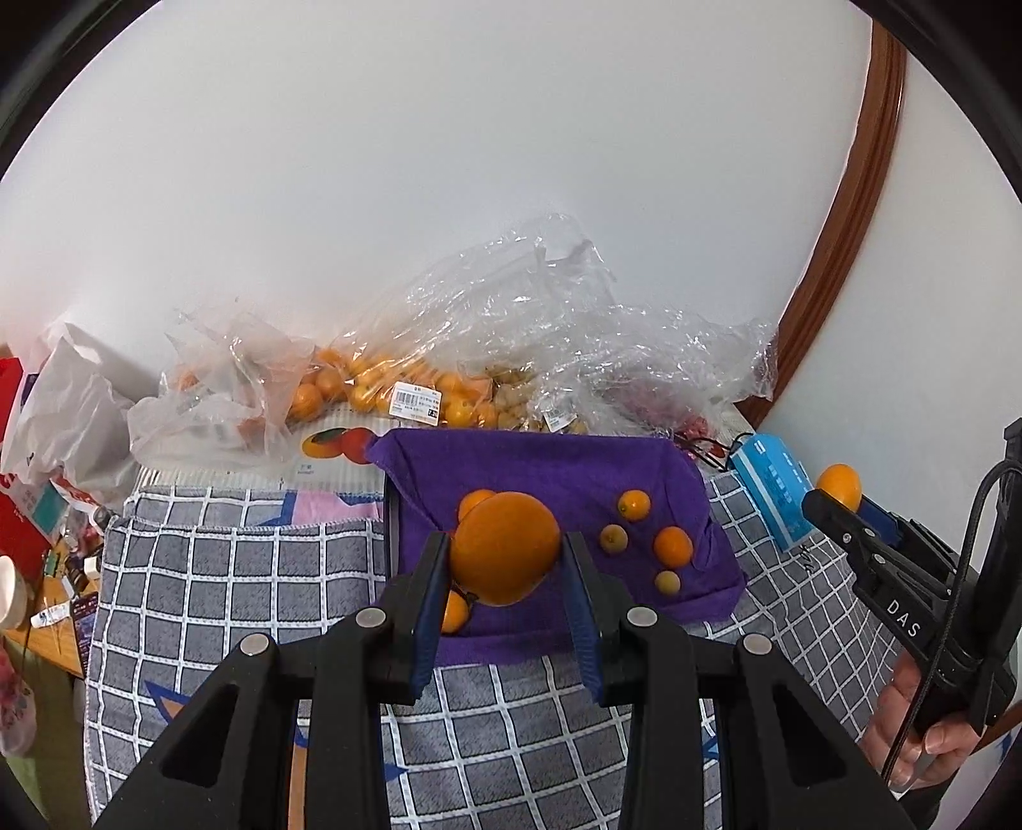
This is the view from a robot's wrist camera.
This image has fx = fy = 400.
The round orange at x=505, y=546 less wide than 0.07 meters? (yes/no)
Yes

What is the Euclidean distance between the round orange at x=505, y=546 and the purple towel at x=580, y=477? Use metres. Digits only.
0.320

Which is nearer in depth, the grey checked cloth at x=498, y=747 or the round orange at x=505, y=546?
round orange

